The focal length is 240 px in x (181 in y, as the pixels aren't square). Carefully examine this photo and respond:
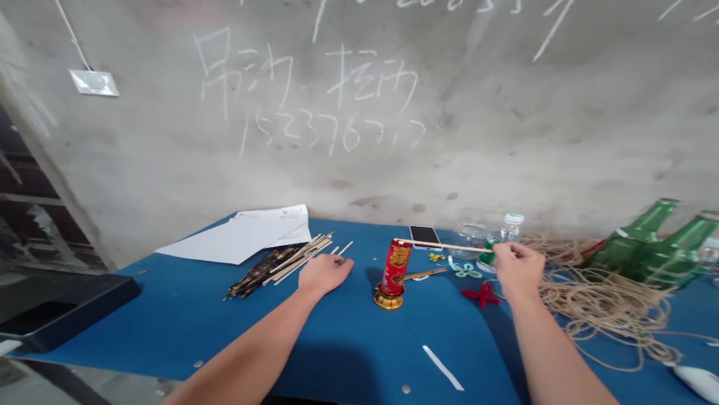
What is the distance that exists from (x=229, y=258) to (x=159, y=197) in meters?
0.662

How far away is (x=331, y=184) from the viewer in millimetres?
797

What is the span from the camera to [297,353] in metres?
0.289

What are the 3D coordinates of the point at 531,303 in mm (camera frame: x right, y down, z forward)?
(244, 191, 312)

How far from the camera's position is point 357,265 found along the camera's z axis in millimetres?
528

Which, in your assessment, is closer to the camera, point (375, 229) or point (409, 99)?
point (409, 99)

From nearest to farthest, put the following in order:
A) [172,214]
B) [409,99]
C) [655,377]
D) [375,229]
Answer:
[655,377]
[409,99]
[375,229]
[172,214]

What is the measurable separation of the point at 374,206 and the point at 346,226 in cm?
13.1

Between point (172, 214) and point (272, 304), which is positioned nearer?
point (272, 304)

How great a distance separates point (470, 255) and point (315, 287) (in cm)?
41.7

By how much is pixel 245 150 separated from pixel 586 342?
98.6 centimetres

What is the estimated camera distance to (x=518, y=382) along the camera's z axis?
0.279 metres

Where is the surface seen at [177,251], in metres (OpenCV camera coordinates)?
(-0.408, 0.150, 0.532)

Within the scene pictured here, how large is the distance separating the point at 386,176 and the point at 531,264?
504 millimetres

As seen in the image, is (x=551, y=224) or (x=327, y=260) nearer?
(x=327, y=260)

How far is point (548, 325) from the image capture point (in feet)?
0.946

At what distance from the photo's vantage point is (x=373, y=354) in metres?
0.298

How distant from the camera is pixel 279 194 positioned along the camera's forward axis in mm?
852

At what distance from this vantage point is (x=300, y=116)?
711mm

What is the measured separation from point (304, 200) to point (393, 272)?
1.823 ft

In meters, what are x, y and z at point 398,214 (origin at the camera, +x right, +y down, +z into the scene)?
(0.135, 0.059, 0.811)

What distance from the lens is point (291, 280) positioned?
1.511 feet

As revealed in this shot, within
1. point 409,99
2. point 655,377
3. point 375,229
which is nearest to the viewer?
point 655,377
